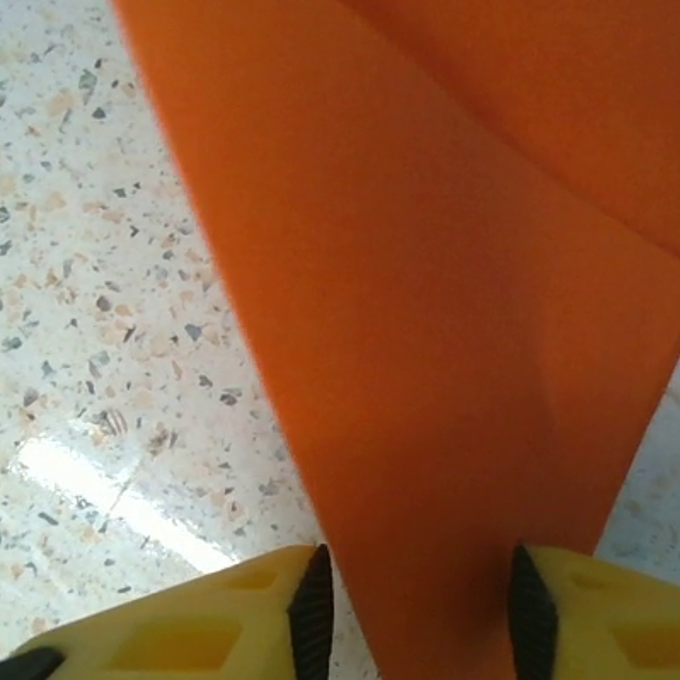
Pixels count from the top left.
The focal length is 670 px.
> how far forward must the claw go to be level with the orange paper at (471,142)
It's 1.6 inches.
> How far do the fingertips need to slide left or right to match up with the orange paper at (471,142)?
Roughly 0.3 inches to the right for the orange paper at (471,142).
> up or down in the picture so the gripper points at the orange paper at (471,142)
The gripper should go up.
